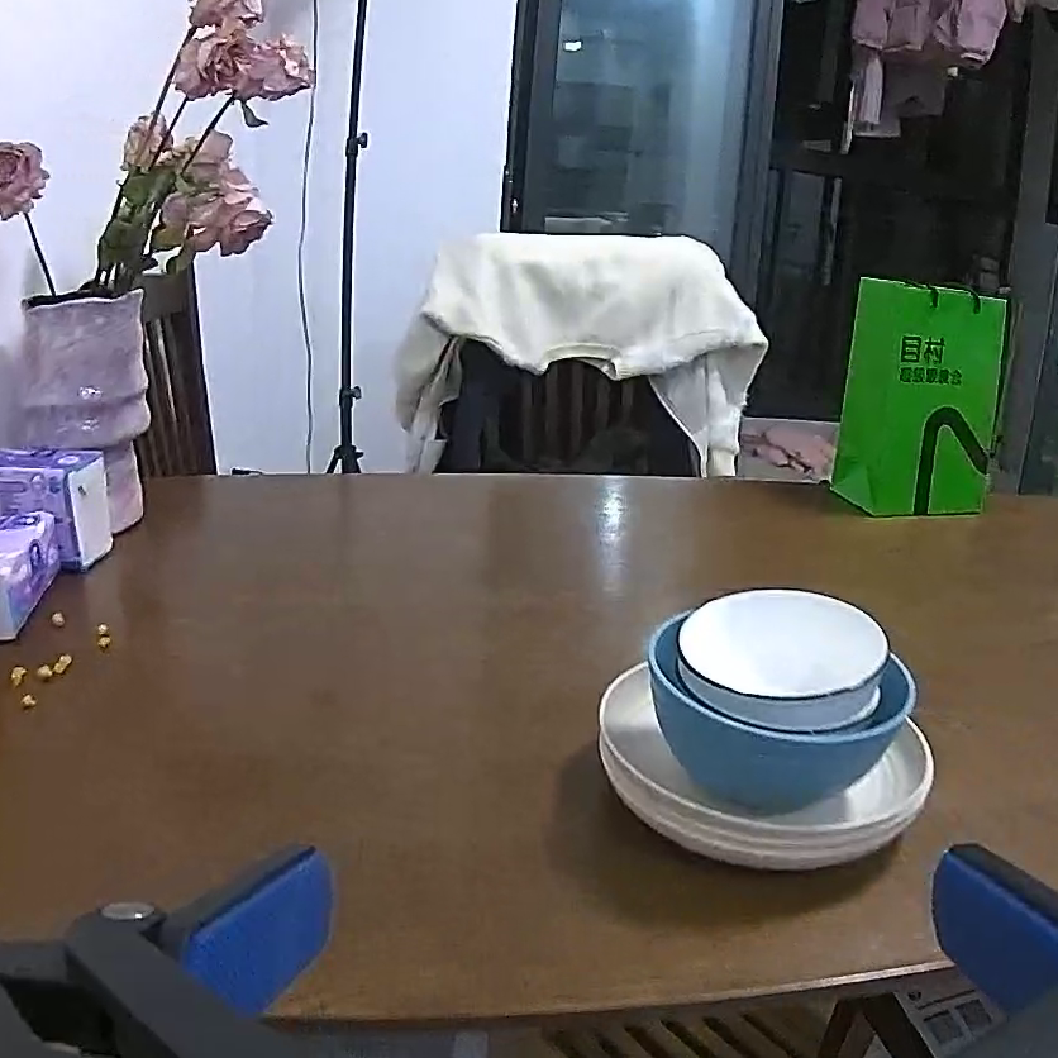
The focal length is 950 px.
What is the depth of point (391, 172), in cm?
200.1
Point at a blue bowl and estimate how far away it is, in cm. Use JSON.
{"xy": [756, 768], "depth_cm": 48.3}
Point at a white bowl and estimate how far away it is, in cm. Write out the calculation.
Pixel: (784, 659)
Edges: (681, 660), (885, 660)
Size in the image = 885 - 681 = 204 px
Physical size ≈ 11.0 cm
Distance from the camera = focal length * physical size / size in the image = 950 * 11.0 / 204 = 51.2 cm
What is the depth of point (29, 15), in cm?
69.5
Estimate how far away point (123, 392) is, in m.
0.804
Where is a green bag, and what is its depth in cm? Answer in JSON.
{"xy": [918, 430], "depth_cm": 106.6}
